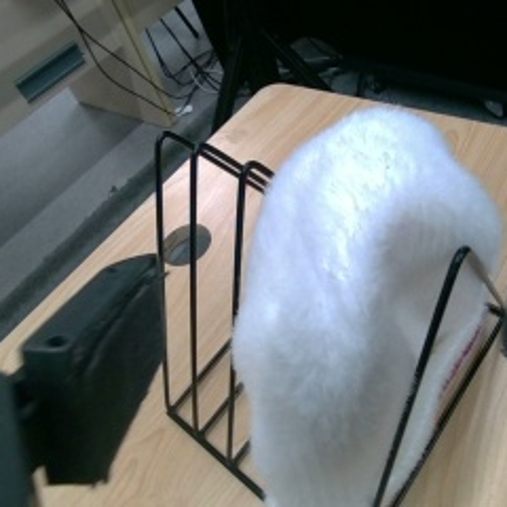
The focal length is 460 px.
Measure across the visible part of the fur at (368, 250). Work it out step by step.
Physical size ~ 13.2 cm
Edges: (258, 466), (432, 127)
Size in pixels = sqrt((432 - 258)**2 + (466 - 127)**2) = 381 px
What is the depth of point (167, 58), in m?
1.896
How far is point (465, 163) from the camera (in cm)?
41.2
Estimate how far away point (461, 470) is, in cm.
26.4
